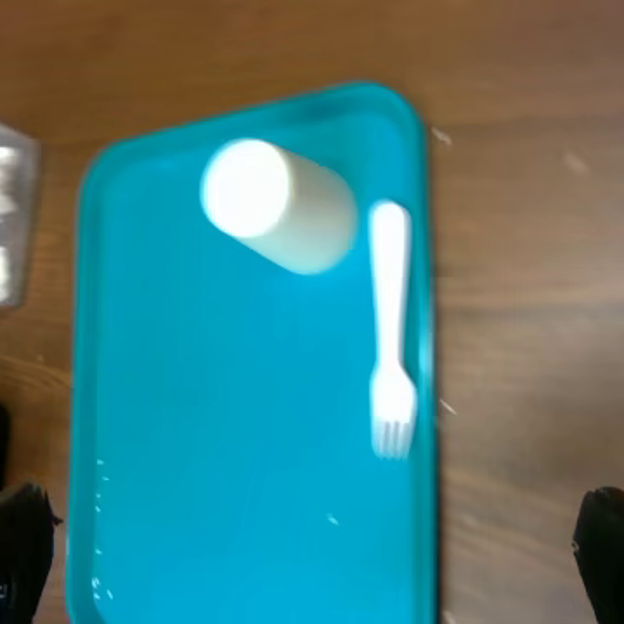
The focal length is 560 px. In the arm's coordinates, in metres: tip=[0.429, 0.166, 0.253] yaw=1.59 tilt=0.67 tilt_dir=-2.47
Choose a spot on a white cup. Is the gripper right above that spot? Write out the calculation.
White cup: at (278, 200)
Going straight down, the gripper lands at: (508, 408)
Error right in the picture ~ -0.110 m
Error up in the picture ~ 0.114 m
Picture right, in the arm's axes = (cos(yaw), sin(yaw)) = (cos(1.59), sin(1.59)) = (-0.019, 1.000)
Picture up, in the arm's axes = (-sin(yaw), cos(yaw)) = (-1.000, -0.019)
Move = error right * picture right + error up * picture up = -0.110 * (-0.019, 1.000) + 0.114 * (-1.000, -0.019) = (-0.112, -0.112) m
Goal = tip + move = (0.429, 0.166) + (-0.112, -0.112) = (0.317, 0.054) m
Length of the move = sqrt((-0.112)**2 + (-0.112)**2) = 0.158 m
Lined up (within 0.02 m)? 0.158 >= 0.02, so no
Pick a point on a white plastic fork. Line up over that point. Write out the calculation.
White plastic fork: at (390, 222)
Going straight down, the gripper lands at: (508, 408)
Error right in the picture ~ -0.068 m
Error up in the picture ~ 0.113 m
Picture right, in the arm's axes = (cos(yaw), sin(yaw)) = (cos(1.59), sin(1.59)) = (-0.019, 1.000)
Picture up, in the arm's axes = (-sin(yaw), cos(yaw)) = (-1.000, -0.019)
Move = error right * picture right + error up * picture up = -0.068 * (-0.019, 1.000) + 0.113 * (-1.000, -0.019) = (-0.112, -0.070) m
Goal = tip + move = (0.429, 0.166) + (-0.112, -0.070) = (0.317, 0.096) m
Length of the move = sqrt((-0.112)**2 + (-0.070)**2) = 0.132 m
Lined up before moving (within 0.02 m)? 0.132 >= 0.02, so no
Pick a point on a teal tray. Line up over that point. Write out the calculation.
Teal tray: at (247, 520)
Going straight down, the gripper lands at: (508, 408)
Error right in the picture ~ -0.178 m
Error up in the picture ~ -0.087 m
Picture right, in the arm's axes = (cos(yaw), sin(yaw)) = (cos(1.59), sin(1.59)) = (-0.019, 1.000)
Picture up, in the arm's axes = (-sin(yaw), cos(yaw)) = (-1.000, -0.019)
Move = error right * picture right + error up * picture up = -0.178 * (-0.019, 1.000) + (-0.087) * (-1.000, -0.019) = (0.090, -0.176) m
Goal = tip + move = (0.429, 0.166) + (0.090, -0.176) = (0.519, -0.010) m
Length of the move = sqrt(0.090**2 + (-0.176)**2) = 0.198 m
Lined up before moving (within 0.02 m)? 0.198 >= 0.02, so no
